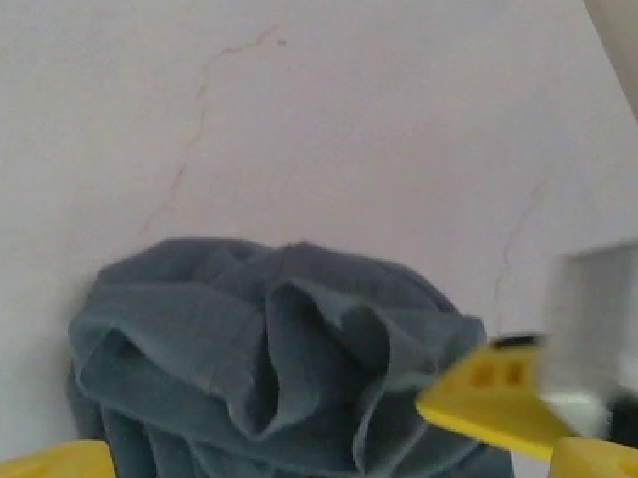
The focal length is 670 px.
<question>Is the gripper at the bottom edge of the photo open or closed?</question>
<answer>The gripper is open, with its two fingertips far apart.</answer>
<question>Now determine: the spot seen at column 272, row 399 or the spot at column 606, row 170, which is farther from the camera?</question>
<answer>The spot at column 606, row 170.</answer>
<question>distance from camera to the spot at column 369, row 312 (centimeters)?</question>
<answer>About 26.4 cm.</answer>
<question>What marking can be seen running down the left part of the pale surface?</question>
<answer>A thin, wavy, reddish-brown line like a crack runs down it.</answer>
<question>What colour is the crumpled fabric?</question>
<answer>Dark blue-grey</answer>
